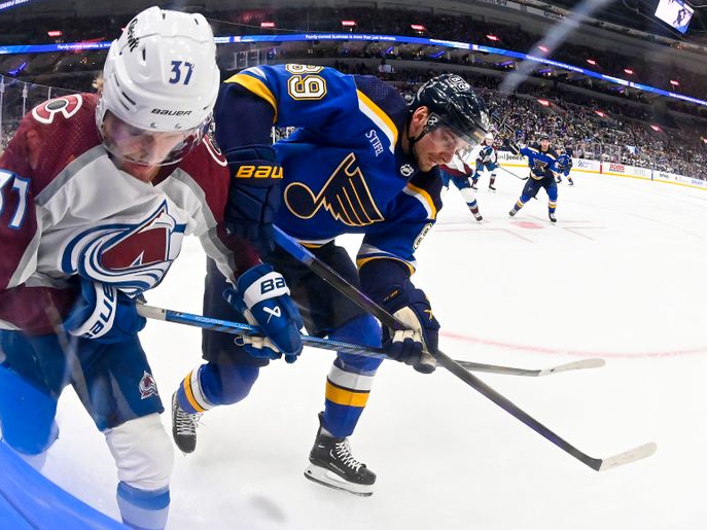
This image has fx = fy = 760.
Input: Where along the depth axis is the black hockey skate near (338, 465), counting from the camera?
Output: Somewhere near 2.31 metres.
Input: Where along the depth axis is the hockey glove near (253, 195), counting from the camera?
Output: Somewhere near 1.93 metres.
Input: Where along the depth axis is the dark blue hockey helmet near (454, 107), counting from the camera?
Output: Somewhere near 2.19 metres.
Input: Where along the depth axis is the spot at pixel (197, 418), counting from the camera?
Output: Somewhere near 2.42 metres.
